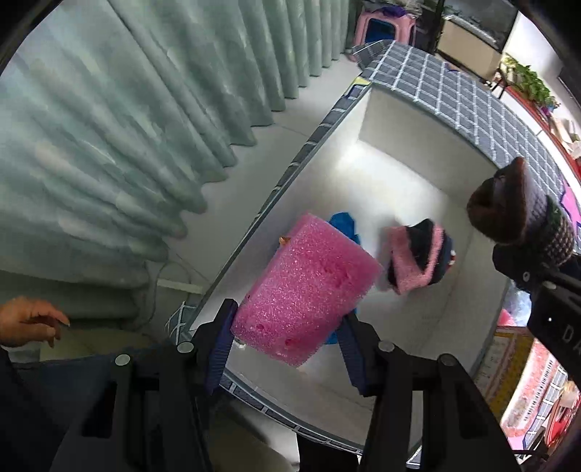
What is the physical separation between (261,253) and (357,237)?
94 mm

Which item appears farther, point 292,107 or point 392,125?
point 292,107

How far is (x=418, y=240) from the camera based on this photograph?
19.2 cm

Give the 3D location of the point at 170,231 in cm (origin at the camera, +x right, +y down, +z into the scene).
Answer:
(-44.9, -6.1, 79.2)

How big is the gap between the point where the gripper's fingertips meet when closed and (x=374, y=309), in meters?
0.130

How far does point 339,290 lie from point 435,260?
5.50 inches

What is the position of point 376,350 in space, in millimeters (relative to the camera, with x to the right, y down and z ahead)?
(34, 39, 72)

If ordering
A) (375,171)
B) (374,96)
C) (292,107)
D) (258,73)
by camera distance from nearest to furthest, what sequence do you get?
(374,96) → (375,171) → (258,73) → (292,107)

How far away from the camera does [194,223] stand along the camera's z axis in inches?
34.51

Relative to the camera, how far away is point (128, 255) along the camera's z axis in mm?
664

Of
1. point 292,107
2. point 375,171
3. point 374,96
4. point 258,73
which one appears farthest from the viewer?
point 292,107

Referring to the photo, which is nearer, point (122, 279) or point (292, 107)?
point (122, 279)

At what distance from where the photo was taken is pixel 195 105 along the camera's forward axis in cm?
53.3

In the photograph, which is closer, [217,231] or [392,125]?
[392,125]

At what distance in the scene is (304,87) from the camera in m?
0.982

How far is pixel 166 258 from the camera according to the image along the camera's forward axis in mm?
846

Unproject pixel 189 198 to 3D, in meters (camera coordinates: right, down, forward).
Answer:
(-0.362, -0.185, 0.776)

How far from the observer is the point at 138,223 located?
0.647 m

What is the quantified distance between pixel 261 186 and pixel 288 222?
2.372 feet

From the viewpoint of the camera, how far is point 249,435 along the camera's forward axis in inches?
22.38

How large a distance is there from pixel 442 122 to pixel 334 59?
4.541ft

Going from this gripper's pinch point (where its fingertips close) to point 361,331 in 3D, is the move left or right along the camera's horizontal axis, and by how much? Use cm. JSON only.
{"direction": "right", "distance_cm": 3.2}

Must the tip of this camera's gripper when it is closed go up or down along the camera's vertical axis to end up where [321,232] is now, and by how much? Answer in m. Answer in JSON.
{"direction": "up", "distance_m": 0.041}

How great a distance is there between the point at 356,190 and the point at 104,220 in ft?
2.277

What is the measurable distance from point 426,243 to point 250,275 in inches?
6.58

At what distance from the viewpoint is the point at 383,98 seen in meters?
0.178

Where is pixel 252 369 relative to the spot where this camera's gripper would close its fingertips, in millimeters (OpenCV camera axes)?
(-26, 62, 26)
